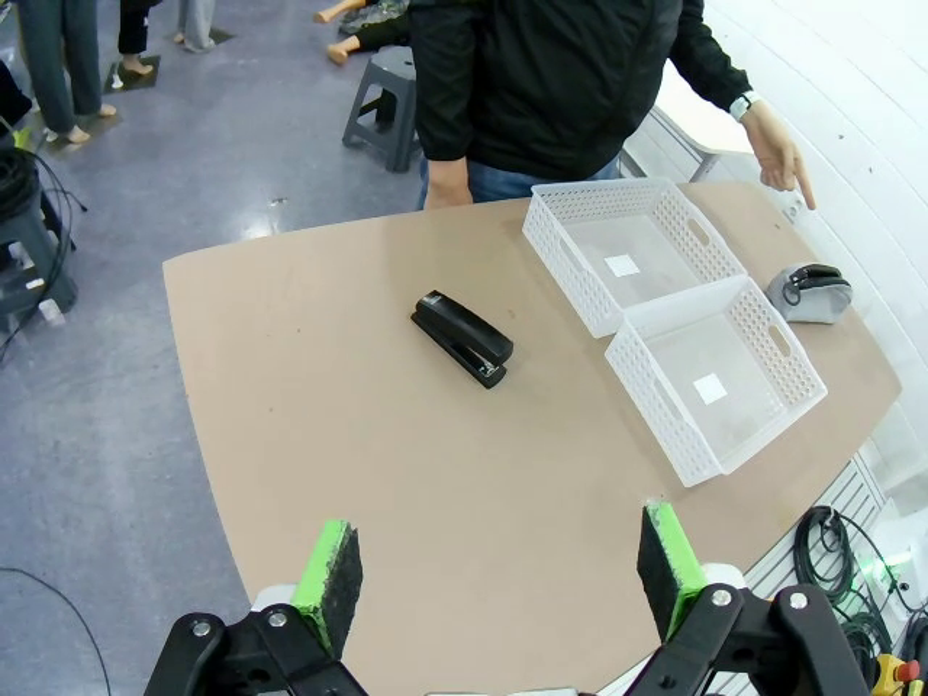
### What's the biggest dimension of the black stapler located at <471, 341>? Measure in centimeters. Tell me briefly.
It's 11.5 cm long.

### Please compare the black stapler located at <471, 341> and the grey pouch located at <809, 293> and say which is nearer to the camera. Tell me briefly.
The black stapler, by the look of it.

